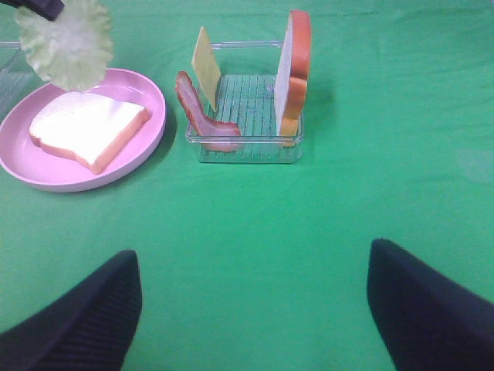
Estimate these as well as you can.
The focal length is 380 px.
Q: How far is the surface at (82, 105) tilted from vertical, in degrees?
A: 88°
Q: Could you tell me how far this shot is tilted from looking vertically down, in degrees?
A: 38°
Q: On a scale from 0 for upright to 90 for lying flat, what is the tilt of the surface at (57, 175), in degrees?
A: 83°
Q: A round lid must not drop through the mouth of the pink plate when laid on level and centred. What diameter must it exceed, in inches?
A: 8 inches
